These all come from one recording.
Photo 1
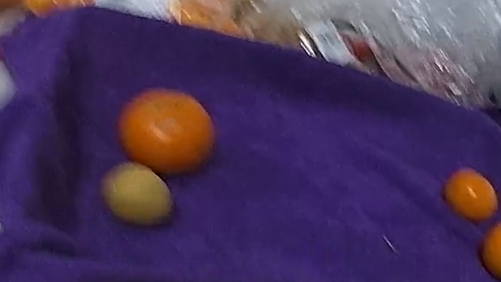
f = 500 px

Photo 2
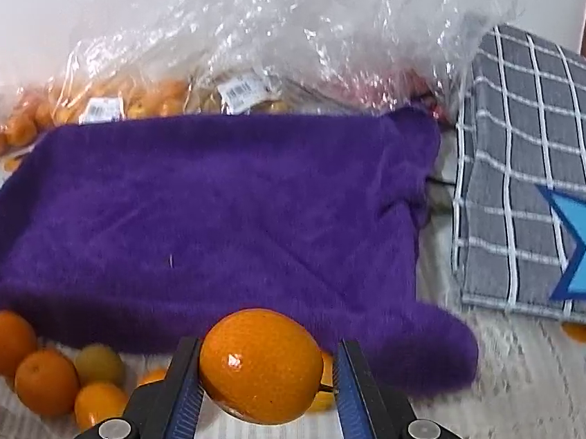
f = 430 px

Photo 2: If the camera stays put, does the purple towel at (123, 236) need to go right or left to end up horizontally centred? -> right
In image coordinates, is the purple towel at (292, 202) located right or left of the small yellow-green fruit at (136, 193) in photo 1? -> right
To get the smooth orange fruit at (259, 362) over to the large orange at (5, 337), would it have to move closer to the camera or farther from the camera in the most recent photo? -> farther
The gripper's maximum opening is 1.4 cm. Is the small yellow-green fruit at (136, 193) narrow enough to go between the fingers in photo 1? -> nope
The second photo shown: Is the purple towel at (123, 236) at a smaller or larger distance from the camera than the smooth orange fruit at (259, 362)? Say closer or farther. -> farther
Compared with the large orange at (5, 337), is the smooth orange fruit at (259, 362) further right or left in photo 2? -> right
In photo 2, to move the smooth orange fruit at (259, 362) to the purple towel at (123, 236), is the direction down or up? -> up
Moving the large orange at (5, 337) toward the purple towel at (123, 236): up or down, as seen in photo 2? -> up
